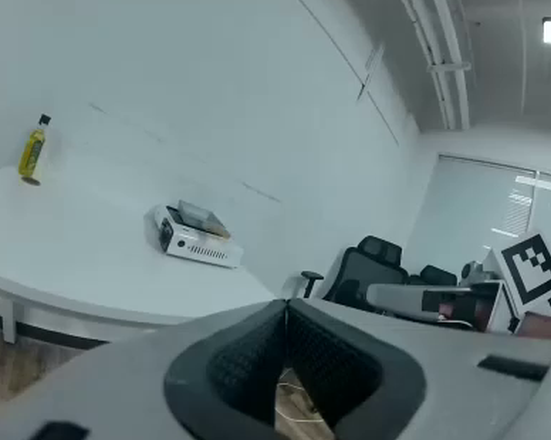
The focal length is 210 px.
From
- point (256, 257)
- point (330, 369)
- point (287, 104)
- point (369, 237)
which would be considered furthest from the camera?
point (369, 237)

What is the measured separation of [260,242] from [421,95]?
2.561 meters

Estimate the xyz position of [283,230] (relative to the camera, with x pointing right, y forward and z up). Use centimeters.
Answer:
(4.8, 133.8, -6.8)

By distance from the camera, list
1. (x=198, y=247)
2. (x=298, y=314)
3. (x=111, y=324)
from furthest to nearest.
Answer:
1. (x=198, y=247)
2. (x=111, y=324)
3. (x=298, y=314)

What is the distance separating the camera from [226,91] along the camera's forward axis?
33.95 inches

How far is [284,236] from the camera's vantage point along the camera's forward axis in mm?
1357

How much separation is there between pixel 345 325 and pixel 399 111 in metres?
2.371

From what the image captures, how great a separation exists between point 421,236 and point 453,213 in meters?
0.422

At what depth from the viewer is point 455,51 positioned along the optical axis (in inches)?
42.01

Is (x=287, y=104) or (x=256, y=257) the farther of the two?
(x=256, y=257)

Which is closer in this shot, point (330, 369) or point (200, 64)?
point (330, 369)

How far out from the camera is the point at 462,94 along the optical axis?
56.08 inches

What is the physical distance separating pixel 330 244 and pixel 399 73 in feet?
5.948

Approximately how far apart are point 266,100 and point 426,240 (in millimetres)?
2116

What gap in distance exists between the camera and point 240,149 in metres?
1.004

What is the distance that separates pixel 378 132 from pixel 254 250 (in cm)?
143.4

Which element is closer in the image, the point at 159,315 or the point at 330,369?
the point at 330,369

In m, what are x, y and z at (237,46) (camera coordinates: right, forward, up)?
(-0.183, 0.806, 0.806)

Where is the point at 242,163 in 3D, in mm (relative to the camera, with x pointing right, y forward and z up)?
(-168, 1035, 278)

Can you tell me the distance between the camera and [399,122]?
1841 mm

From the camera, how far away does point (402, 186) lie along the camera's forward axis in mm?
2234

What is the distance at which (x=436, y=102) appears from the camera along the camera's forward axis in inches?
81.58

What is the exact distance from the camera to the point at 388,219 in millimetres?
2189
